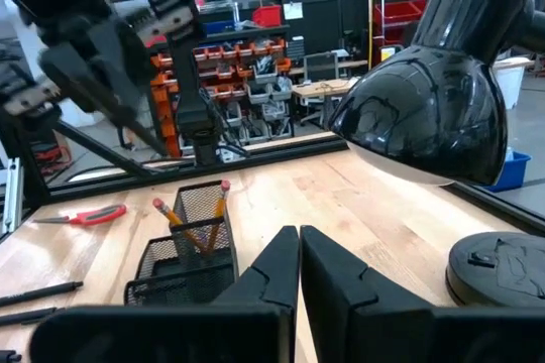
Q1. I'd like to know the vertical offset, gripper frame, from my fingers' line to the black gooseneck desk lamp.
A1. Up 2.1 centimetres.

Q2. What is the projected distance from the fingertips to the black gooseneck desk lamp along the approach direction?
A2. 11.7 centimetres.

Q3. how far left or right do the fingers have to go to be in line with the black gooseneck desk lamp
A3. Right 9.0 centimetres.

